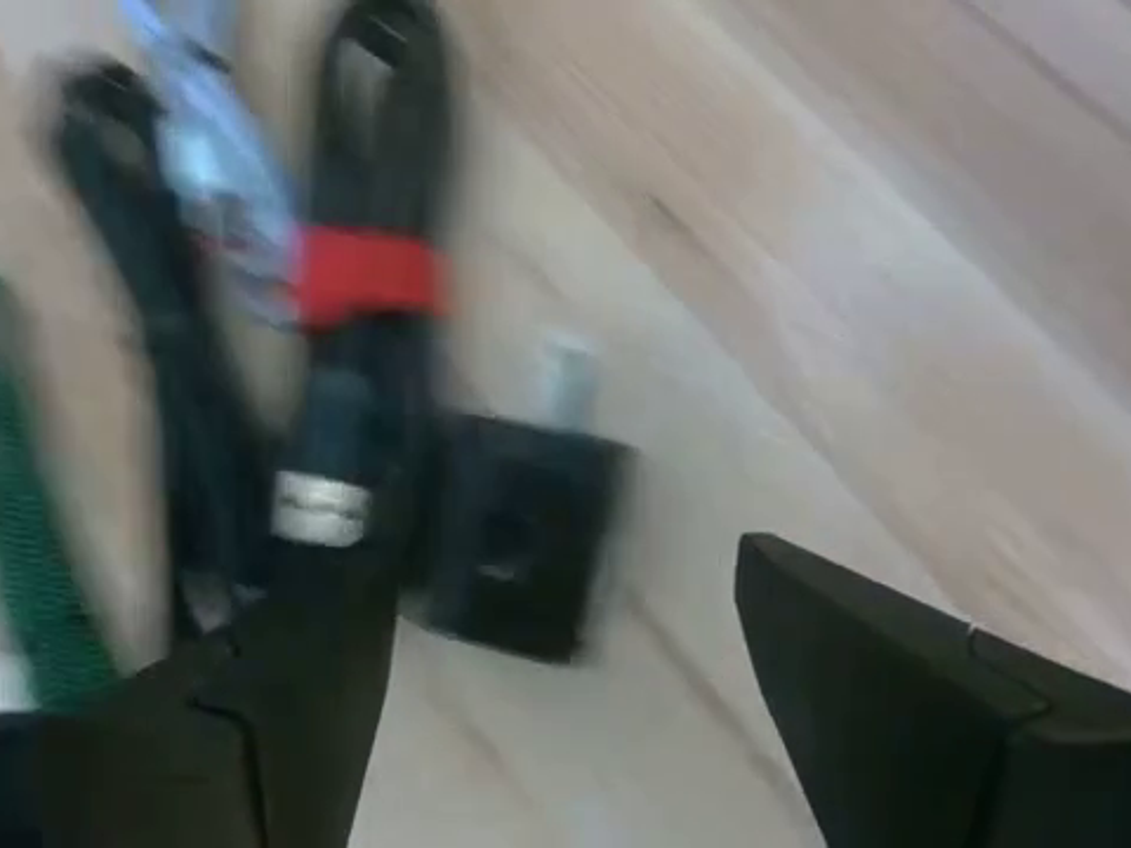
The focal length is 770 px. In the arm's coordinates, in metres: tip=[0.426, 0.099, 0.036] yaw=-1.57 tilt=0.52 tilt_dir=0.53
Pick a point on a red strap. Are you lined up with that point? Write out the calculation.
Red strap: pixel (366, 269)
Spot straight below the gripper: (593, 550)
Offset right in the image: about -0.045 m
Offset up in the image: about 0.052 m
Image right, in the arm's axes = (cos(yaw), sin(yaw)) = (cos(-1.57), sin(-1.57)) = (0.001, -1.000)
Image up, in the arm's axes = (-sin(yaw), cos(yaw)) = (1.000, 0.001)
Move = offset right * image right + offset up * image up = -0.045 * (0.001, -1.000) + 0.052 * (1.000, 0.001) = (0.052, 0.045) m
Target = tip + move = (0.426, 0.099) + (0.052, 0.045) = (0.478, 0.144) m
Length of the move = sqrt(0.052^2 + 0.045^2) = 0.069 m
Lined up (within 0.02 m)? 0.069 >= 0.02, so no
